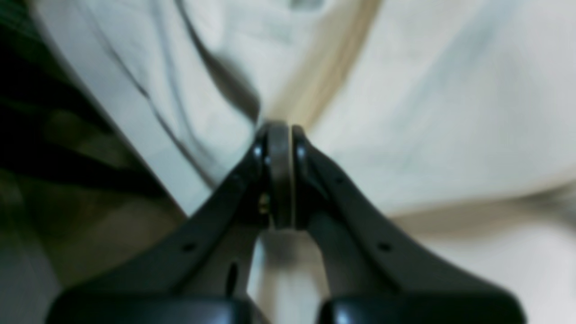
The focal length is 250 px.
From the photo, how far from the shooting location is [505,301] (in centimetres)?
3.9

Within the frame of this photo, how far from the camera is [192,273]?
5.0cm

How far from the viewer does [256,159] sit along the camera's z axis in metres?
0.095

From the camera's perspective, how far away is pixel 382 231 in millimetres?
62

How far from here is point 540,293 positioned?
94mm

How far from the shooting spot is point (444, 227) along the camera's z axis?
10.7 centimetres

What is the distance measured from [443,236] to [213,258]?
0.099 meters

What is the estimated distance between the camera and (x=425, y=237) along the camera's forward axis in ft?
0.351

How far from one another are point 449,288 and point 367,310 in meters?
0.021

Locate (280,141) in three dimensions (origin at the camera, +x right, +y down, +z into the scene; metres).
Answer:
(-0.003, -0.008, 0.096)

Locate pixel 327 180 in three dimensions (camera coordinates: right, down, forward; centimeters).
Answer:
(1.3, 0.6, 8.2)

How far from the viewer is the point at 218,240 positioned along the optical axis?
6.1cm

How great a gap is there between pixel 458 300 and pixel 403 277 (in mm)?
11

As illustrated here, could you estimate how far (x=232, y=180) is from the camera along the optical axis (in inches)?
3.32

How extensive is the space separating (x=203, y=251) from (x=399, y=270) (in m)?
0.043

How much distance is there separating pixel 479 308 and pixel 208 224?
58 mm

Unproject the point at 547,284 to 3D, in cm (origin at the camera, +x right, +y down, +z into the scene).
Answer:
(10.0, 4.7, 9.3)
